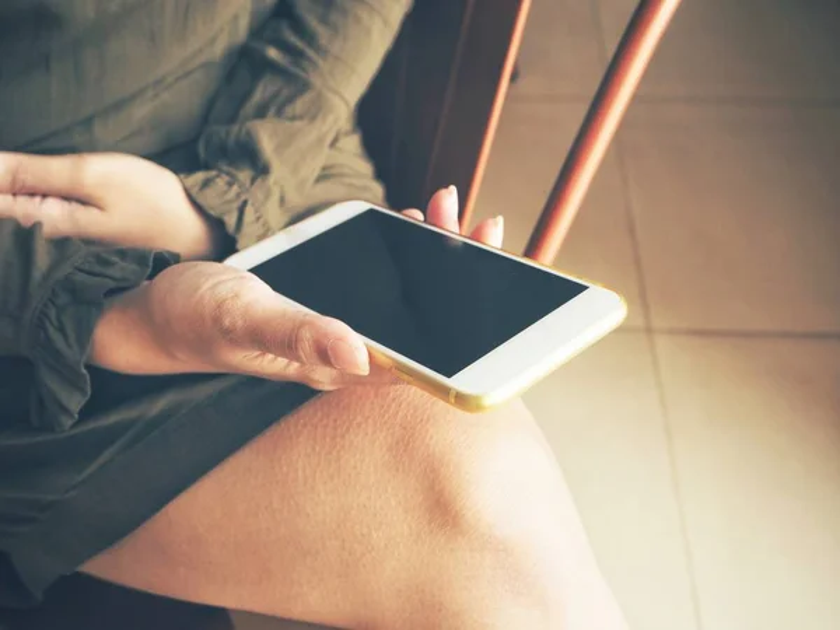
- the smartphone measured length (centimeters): 14.8
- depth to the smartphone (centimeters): 50.8
